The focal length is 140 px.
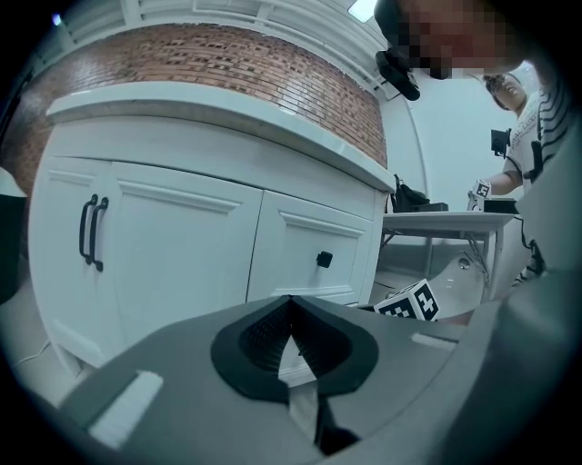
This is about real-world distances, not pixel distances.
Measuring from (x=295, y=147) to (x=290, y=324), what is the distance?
27.2cm

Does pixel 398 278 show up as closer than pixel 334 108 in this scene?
Yes

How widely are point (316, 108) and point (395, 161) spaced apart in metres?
0.91

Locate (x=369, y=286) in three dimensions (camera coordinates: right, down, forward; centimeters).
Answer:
(21.8, 15.6, 33.7)

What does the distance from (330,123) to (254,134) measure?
3.194ft

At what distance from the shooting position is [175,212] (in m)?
0.17

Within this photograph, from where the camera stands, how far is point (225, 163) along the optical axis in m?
0.20

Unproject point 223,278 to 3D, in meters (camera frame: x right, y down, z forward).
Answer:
(-0.110, 0.077, 0.203)

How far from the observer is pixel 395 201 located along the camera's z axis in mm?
700

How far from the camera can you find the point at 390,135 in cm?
110.2

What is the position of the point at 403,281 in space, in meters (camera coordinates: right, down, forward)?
(0.641, 0.289, 0.633)

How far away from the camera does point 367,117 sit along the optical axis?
1.06 meters

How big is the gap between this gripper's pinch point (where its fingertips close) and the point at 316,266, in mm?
170

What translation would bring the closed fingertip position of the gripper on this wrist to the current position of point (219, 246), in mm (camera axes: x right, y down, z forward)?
(-121, -29, 91)

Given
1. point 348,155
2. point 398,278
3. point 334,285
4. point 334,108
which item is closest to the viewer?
point 348,155

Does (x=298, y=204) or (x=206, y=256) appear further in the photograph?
(x=298, y=204)

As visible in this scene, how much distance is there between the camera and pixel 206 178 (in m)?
0.19

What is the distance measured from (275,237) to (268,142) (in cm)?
17.5

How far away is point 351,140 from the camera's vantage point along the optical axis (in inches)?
37.29

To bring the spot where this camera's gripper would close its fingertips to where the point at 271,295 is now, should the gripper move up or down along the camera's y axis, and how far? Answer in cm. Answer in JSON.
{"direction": "down", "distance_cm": 6.5}

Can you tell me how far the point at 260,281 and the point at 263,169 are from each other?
0.19m

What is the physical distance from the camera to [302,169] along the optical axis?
251 millimetres

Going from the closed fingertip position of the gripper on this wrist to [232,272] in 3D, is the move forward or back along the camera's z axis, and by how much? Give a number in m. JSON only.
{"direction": "forward", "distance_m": 0.098}

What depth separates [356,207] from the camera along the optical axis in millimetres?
308

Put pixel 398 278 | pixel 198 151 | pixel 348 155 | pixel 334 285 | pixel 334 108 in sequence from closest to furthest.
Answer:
pixel 198 151
pixel 348 155
pixel 334 285
pixel 398 278
pixel 334 108

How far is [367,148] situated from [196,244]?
55.71 inches

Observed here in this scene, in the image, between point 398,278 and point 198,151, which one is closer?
point 198,151
